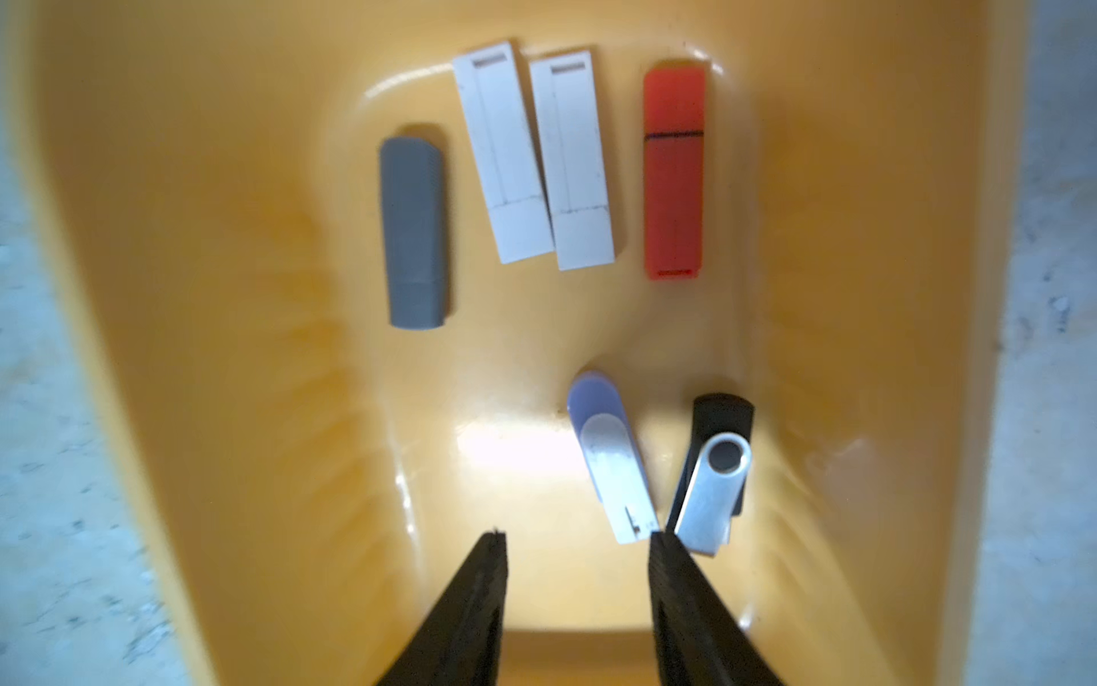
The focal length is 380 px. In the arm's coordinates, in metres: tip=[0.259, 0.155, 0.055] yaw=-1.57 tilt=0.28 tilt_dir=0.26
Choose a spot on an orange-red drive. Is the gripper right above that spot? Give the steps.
Orange-red drive: pixel (672, 84)
Where the gripper would land: (574, 463)
Error right in the picture ≈ 0.026 m
Error up in the picture ≈ 0.111 m
Picture right, in the arm's axes = (cos(yaw), sin(yaw)) = (cos(-1.57), sin(-1.57)) = (0.001, -1.000)
Picture up, in the arm's axes = (-sin(yaw), cos(yaw)) = (1.000, 0.001)
Move = error right × picture right + error up × picture up = 0.026 × (0.001, -1.000) + 0.111 × (1.000, 0.001) = (0.111, -0.026) m
Target = tip + move = (0.259, 0.155) + (0.111, -0.026) = (0.370, 0.129) m
Distance to move = √(0.111² + (-0.026)²) = 0.114 m
Lined up (within 0.02 m)? 0.114 ≥ 0.02, so no
